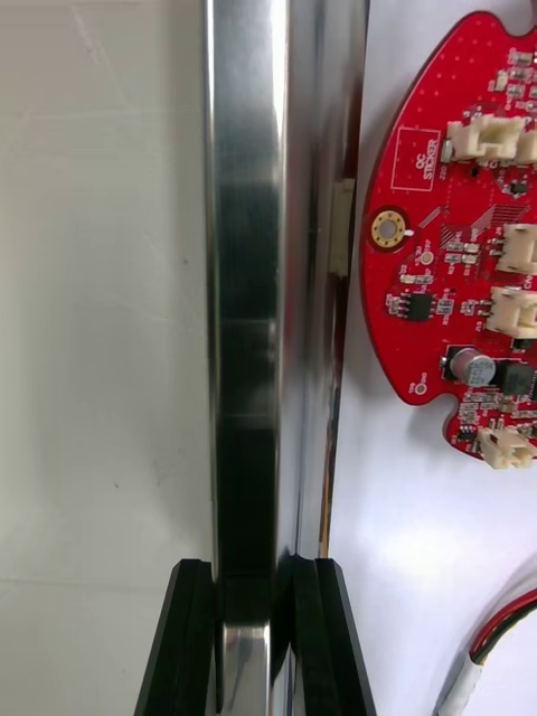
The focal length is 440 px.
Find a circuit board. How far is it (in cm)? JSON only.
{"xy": [465, 256], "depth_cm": 7.6}
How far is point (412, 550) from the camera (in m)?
0.109
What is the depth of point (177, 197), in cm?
8.7
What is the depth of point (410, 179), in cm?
7.1
